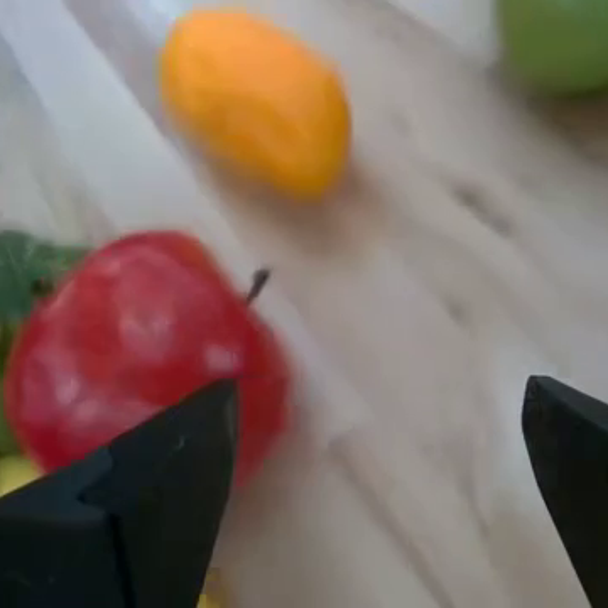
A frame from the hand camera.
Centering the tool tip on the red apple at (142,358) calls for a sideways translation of 6 cm to the left.
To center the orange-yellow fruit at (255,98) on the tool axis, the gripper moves 4 cm to the left and 6 cm up.
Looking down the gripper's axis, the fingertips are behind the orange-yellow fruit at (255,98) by 12 cm.
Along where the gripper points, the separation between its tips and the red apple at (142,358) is 3 cm.
